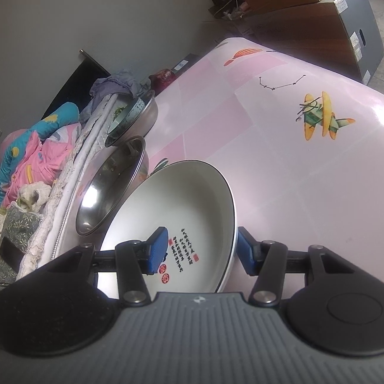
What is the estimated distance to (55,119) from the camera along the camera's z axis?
3.772ft

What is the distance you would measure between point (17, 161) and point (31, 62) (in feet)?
4.268

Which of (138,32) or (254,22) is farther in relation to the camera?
(138,32)

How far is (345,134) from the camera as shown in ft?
0.478

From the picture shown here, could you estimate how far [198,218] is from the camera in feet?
0.574

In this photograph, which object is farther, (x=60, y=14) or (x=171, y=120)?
(x=60, y=14)

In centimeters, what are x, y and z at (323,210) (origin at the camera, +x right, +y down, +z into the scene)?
(9.1, 1.4, 13.4)

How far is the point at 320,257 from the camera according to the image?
7.5cm

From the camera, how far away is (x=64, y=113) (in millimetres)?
1209

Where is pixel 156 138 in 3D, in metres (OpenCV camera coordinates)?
(-0.068, -0.100, 0.406)

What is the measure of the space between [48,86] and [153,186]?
2.241 m

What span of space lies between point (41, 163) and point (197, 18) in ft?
5.402

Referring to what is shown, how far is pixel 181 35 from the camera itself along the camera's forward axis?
155.9 centimetres

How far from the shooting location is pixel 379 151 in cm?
11.8

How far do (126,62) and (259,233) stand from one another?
202.0 centimetres

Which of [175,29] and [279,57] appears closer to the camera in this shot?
[279,57]

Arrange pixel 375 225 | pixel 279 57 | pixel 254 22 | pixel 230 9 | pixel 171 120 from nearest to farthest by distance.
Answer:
pixel 375 225
pixel 279 57
pixel 171 120
pixel 254 22
pixel 230 9

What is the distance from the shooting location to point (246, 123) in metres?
0.243

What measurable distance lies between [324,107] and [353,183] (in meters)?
0.090

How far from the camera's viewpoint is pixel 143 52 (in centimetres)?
162.9

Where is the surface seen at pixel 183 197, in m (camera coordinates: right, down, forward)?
(-0.008, 0.004, 0.194)

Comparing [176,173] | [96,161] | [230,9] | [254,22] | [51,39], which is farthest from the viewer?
[51,39]

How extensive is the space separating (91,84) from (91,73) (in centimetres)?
10.6
